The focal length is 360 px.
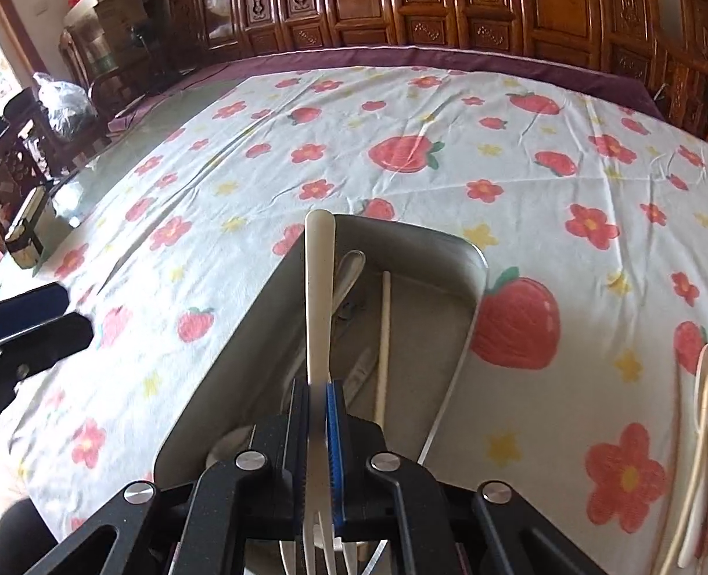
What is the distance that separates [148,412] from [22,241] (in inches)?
16.39

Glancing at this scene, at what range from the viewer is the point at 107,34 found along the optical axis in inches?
43.58

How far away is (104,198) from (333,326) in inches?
18.96

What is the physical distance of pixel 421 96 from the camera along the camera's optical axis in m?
0.46

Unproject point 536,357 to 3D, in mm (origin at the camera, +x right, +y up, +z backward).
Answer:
(121, -44, -209)

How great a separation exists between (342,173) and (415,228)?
6.75 inches

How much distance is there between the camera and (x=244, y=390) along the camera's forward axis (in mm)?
211

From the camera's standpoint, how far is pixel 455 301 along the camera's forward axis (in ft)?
0.80

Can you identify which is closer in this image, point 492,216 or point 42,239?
point 492,216

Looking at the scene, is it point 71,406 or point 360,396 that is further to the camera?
point 71,406

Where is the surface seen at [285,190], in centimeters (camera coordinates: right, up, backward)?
(-7.1, 10.2, -36.3)

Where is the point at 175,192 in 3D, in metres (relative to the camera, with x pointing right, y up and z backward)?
(-0.229, 0.127, -0.414)

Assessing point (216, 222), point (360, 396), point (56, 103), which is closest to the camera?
point (360, 396)

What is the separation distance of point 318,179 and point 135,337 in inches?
9.50

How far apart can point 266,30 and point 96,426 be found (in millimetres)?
1563

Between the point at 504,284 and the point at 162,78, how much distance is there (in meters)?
1.84

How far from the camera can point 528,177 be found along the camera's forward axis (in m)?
0.32

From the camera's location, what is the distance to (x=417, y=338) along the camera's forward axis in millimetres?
232

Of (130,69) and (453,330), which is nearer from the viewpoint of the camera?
(453,330)

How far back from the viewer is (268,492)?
69 millimetres

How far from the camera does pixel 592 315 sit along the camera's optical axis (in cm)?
21.8

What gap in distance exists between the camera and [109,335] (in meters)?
0.28

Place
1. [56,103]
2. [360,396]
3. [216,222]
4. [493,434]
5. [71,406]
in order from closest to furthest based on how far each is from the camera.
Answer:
[493,434] < [360,396] < [71,406] < [216,222] < [56,103]
